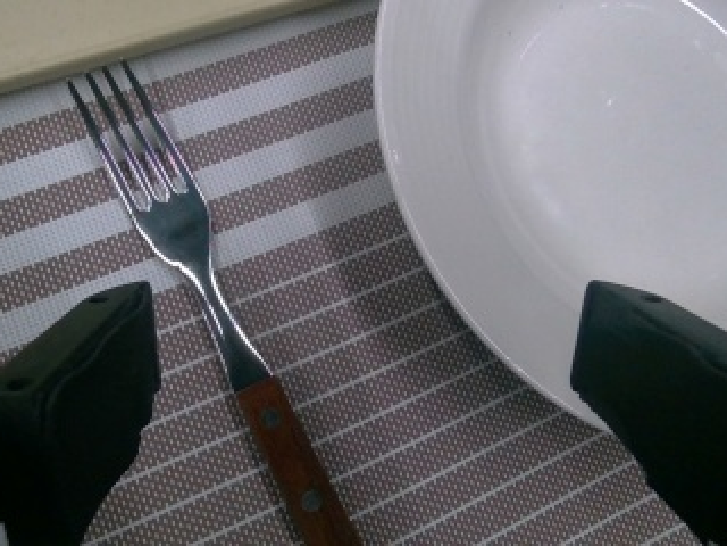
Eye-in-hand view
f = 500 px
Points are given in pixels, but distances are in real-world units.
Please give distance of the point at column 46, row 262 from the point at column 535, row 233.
approximately 0.163 metres
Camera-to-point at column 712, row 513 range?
approximately 0.072 metres
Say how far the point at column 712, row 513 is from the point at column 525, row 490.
approximately 0.106 metres
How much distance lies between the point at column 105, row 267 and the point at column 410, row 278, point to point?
approximately 0.101 metres
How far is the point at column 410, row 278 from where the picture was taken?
approximately 0.172 metres
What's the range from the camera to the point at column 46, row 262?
approximately 0.148 metres
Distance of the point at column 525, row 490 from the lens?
approximately 0.170 metres
